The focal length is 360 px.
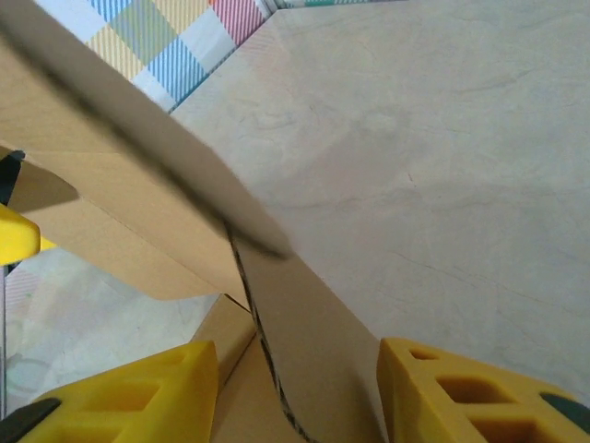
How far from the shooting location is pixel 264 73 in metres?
0.574

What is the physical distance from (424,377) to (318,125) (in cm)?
38.0

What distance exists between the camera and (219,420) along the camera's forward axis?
0.857 feet

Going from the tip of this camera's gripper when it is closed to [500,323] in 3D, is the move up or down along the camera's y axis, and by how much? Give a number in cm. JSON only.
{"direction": "down", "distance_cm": 2.5}

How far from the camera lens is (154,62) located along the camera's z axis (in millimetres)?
677

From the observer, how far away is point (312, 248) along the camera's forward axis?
317 millimetres

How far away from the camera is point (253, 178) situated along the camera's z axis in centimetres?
42.2

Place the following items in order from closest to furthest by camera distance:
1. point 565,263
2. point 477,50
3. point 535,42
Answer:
point 565,263
point 535,42
point 477,50

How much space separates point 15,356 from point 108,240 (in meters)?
0.376

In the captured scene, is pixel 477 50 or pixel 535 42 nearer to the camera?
pixel 535 42

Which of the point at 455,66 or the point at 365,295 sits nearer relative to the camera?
the point at 365,295

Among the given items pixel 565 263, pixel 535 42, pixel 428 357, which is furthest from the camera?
pixel 535 42

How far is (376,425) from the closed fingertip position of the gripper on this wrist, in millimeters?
25

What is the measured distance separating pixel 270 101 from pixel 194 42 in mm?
312

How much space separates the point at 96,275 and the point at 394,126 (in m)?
0.409

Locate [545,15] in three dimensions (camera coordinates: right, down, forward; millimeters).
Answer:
(242, -197, 342)

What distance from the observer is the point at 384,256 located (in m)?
0.278

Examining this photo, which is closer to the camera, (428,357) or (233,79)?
(428,357)

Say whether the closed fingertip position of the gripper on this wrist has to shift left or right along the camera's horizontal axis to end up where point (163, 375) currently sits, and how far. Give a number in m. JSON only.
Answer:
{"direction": "left", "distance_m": 0.027}

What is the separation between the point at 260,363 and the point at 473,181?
214mm

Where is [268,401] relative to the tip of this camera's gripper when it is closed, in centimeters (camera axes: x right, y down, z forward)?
(-1.7, 8.9, 15.9)

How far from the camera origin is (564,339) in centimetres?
19.4

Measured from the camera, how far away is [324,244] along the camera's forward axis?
1.032ft

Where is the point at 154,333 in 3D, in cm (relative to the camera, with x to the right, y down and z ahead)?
(-13.4, 10.9, 35.4)

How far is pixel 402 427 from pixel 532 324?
0.177 meters

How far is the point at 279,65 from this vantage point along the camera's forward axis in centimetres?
56.3

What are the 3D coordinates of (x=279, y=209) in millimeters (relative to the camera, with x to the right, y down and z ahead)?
(-11, -13, 368)
